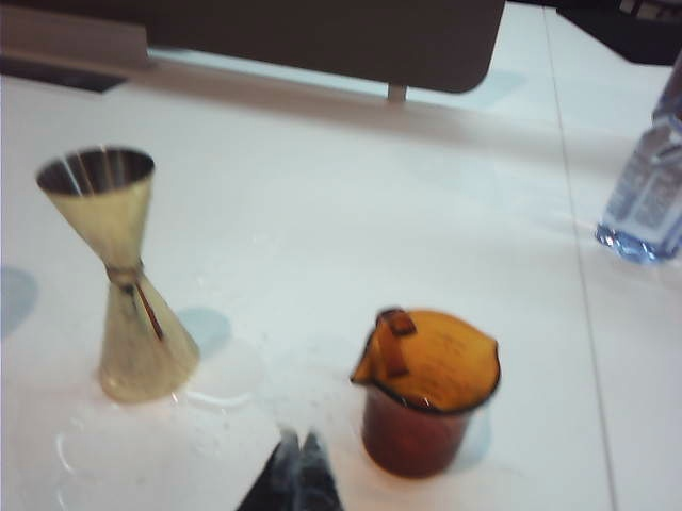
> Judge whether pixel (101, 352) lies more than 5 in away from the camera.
Yes
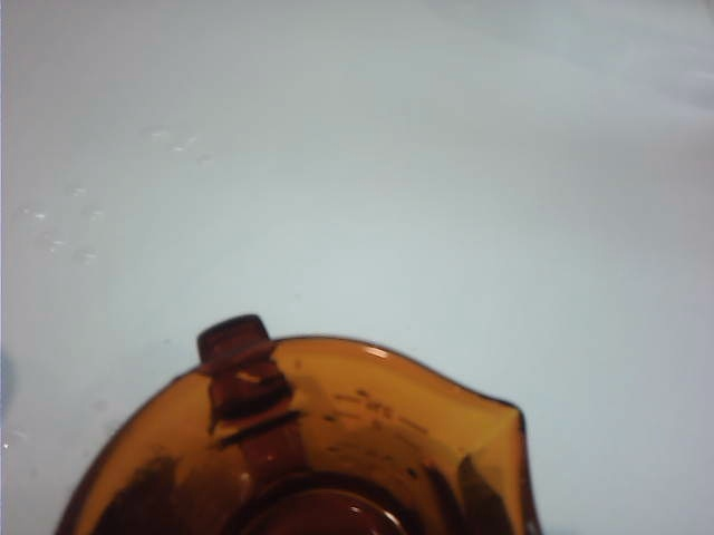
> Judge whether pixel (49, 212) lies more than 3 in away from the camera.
Yes
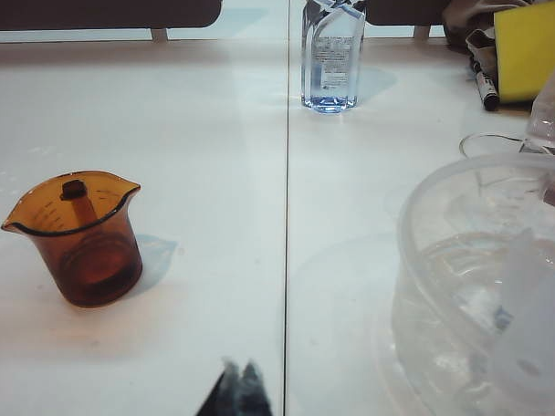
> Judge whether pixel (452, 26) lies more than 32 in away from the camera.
No
